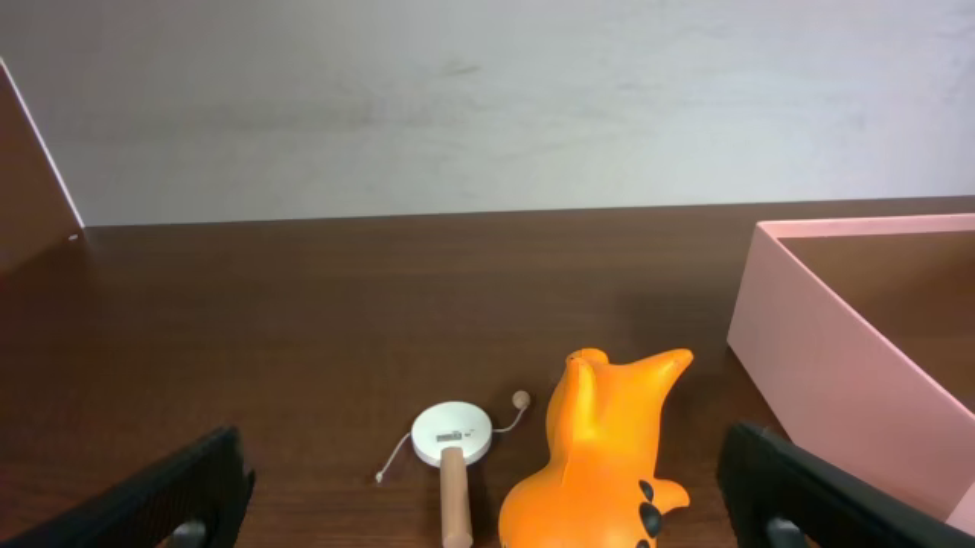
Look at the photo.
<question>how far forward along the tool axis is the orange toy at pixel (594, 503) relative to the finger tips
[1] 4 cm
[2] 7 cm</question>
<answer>2</answer>
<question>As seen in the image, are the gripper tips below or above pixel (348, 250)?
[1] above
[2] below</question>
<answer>2</answer>
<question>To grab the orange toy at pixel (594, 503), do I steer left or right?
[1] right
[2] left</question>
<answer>1</answer>
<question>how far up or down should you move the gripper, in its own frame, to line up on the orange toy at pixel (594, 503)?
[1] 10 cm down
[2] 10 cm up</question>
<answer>1</answer>
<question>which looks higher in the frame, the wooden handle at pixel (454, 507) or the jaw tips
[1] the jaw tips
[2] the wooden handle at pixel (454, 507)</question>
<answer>1</answer>
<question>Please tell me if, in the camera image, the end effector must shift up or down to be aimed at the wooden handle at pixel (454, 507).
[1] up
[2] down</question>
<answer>2</answer>
